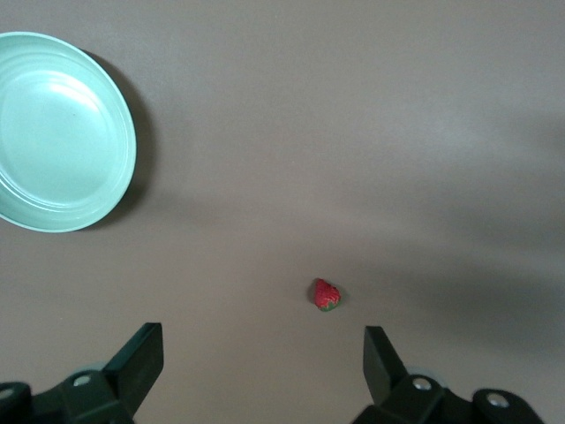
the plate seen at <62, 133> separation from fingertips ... 339 mm
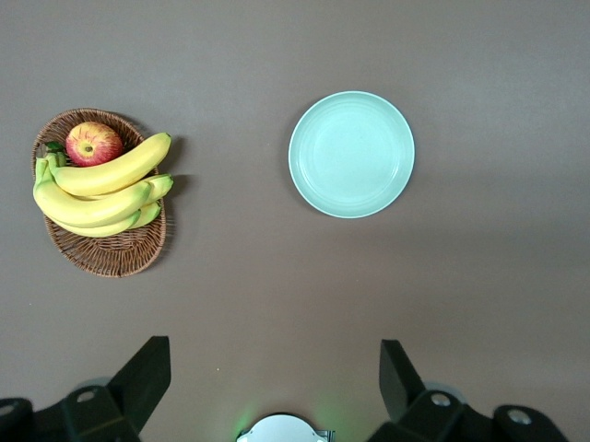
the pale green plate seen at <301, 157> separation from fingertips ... 450 mm
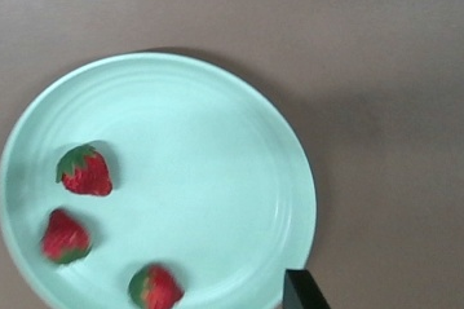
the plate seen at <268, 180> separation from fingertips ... 169 mm
